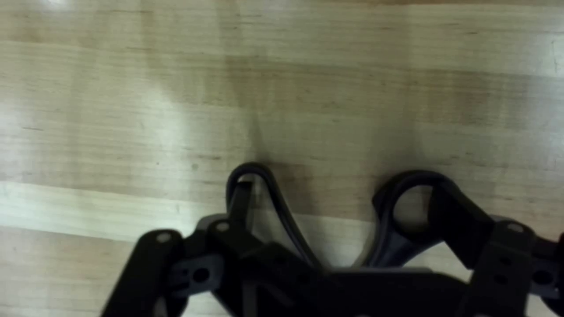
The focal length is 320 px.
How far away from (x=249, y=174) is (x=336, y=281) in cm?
10.2

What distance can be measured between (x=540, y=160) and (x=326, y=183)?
10.6cm

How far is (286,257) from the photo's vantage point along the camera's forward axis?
90 millimetres

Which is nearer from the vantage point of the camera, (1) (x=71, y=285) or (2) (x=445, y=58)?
(2) (x=445, y=58)

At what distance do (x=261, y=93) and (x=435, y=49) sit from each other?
0.297 ft

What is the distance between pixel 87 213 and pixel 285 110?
0.429 feet

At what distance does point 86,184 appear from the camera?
18.7cm

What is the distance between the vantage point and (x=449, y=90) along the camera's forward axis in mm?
162

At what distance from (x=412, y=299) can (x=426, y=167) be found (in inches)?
3.85

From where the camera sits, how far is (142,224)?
0.186 m

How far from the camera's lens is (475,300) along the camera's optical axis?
0.074 metres

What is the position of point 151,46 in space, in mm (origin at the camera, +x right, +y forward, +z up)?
(-71, 175, 61)

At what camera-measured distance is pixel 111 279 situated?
0.192 meters

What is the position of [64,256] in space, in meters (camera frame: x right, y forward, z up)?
(-0.130, 0.194, -0.058)

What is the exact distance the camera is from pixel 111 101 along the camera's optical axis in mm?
181

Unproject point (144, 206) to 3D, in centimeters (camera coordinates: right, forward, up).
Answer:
(-7.9, 18.5, -2.7)

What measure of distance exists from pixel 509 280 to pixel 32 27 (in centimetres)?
24.4

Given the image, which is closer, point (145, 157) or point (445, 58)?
point (445, 58)

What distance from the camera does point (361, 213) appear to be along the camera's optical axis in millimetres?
173

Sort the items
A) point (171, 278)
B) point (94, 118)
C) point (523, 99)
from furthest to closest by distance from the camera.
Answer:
1. point (94, 118)
2. point (523, 99)
3. point (171, 278)

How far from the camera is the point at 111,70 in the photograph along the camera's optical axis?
17.9 cm

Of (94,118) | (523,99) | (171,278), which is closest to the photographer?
(171,278)
